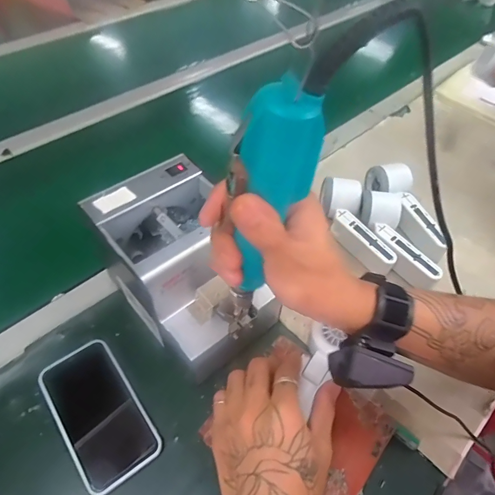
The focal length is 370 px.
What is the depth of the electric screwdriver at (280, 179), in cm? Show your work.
Opposite edges: (294, 74), (225, 320)
Real size across the view: about 19.1 cm
Size in the image = sqrt((294 - 225)^2 + (320 - 74)^2) = 255 px
Depth = focal length * real size / size in the image = 370 * 19.1 / 255 = 27.7 cm
